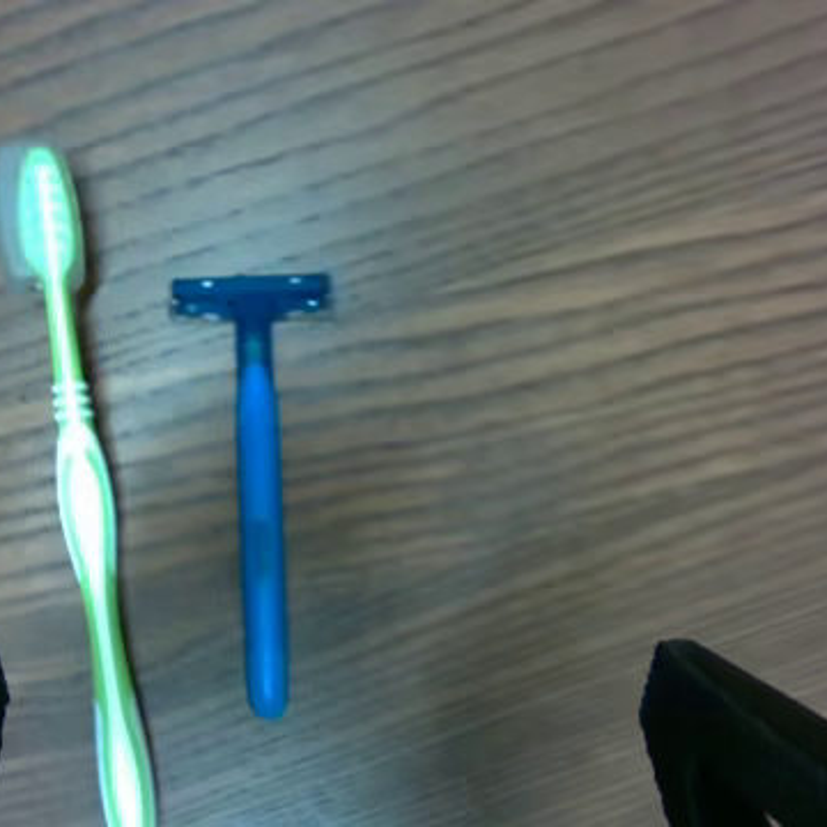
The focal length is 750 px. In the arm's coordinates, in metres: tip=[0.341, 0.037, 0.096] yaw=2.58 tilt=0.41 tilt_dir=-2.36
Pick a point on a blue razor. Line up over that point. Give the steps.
Blue razor: pixel (244, 299)
Spot straight below the gripper: (278, 537)
Gap right in the picture ≈ -0.008 m
Gap up in the picture ≈ 0.060 m
Picture right, in the arm's axes = (cos(yaw), sin(yaw)) = (cos(2.58), sin(2.58)) = (-0.846, 0.533)
Picture up, in the arm's axes = (-sin(yaw), cos(yaw)) = (-0.533, -0.846)
Move = gap right × picture right + gap up × picture up = -0.008 × (-0.846, 0.533) + 0.060 × (-0.533, -0.846) = (-0.025, -0.055) m
New position = tip + move = (0.341, 0.037) + (-0.025, -0.055) = (0.316, -0.018) m
Length of the move = √((-0.025)² + (-0.055)²) = 0.060 m
Lined up to begin with (within 0.02 m)? 0.060 ≥ 0.02, so no
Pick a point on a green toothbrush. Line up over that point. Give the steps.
Green toothbrush: pixel (35, 210)
Spot straight below the gripper: (278, 537)
Gap right in the picture ≈ -0.057 m
Gap up in the picture ≈ 0.079 m
Picture right, in the arm's axes = (cos(yaw), sin(yaw)) = (cos(2.58), sin(2.58)) = (-0.846, 0.533)
Picture up, in the arm's axes = (-sin(yaw), cos(yaw)) = (-0.533, -0.846)
Move = gap right × picture right + gap up × picture up = -0.057 × (-0.846, 0.533) + 0.079 × (-0.533, -0.846) = (0.006, -0.097) m
New position = tip + move = (0.341, 0.037) + (0.006, -0.097) = (0.347, -0.060) m
Length of the move = √(0.006² + (-0.097)²) = 0.097 m
Lined up to begin with (within 0.02 m)? 0.097 ≥ 0.02, so no
